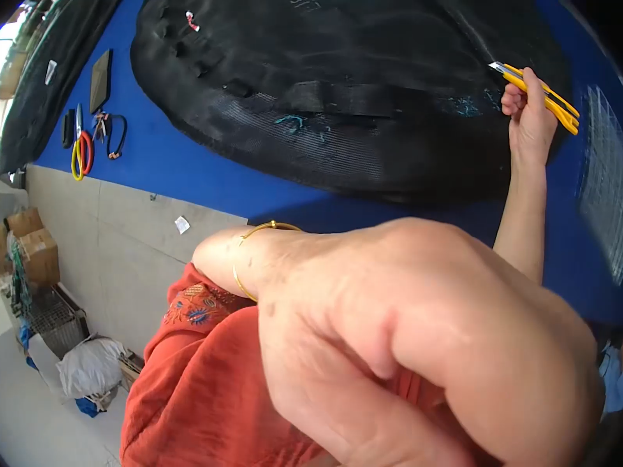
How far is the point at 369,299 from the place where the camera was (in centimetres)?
6.7

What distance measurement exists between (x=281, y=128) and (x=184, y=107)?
0.148 metres

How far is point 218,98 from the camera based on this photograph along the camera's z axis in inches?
10.39

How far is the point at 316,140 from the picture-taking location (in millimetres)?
275

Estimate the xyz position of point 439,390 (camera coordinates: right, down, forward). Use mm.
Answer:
(56, 66, 74)

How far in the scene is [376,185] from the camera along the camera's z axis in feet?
0.937

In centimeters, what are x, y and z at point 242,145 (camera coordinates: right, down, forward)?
(-8.6, -11.3, 28.2)

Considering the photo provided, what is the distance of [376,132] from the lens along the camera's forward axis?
265 mm

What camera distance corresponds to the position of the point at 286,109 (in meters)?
0.262

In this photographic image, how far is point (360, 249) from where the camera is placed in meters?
0.067

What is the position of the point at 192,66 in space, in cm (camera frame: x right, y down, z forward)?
(-16.6, -24.6, 25.0)

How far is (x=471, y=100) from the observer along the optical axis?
0.757 ft

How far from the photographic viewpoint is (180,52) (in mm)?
246
